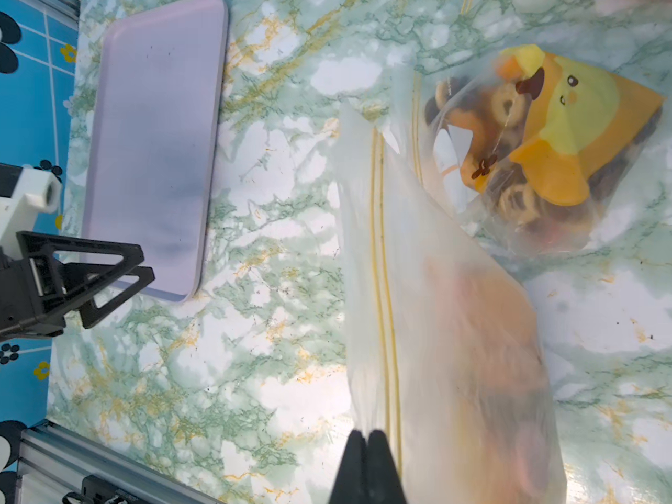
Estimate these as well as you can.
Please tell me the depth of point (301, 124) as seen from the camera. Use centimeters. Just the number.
39.1

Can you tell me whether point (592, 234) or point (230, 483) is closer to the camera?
point (592, 234)

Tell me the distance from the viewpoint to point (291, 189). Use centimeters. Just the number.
39.0

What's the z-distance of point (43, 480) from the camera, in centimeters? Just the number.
59.5

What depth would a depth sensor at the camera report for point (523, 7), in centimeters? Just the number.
29.2

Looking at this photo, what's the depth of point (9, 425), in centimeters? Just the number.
63.0

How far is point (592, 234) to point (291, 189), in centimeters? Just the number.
28.2

